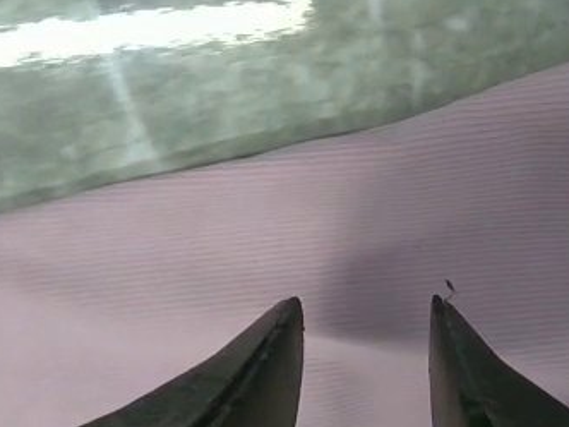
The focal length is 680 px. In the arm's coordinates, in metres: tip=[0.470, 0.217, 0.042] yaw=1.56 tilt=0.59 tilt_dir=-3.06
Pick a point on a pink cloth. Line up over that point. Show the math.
Pink cloth: at (547, 192)
Going straight down, the gripper lands at: (373, 276)
Gap right in the image ≈ 0.043 m
Gap up in the image ≈ 0.022 m
Image right, in the arm's axes = (cos(yaw), sin(yaw)) = (cos(1.56), sin(1.56)) = (0.011, 1.000)
Image up, in the arm's axes = (-sin(yaw), cos(yaw)) = (-1.000, 0.011)
Move = gap right * image right + gap up * image up = 0.043 * (0.011, 1.000) + 0.022 * (-1.000, 0.011) = (-0.022, 0.043) m
New position = tip + move = (0.470, 0.217) + (-0.022, 0.043) = (0.448, 0.260) m
Distance to move = sqrt((-0.022)^2 + 0.043^2) = 0.048 m
Lined up already (within 0.02 m)? 0.048 >= 0.02, so no
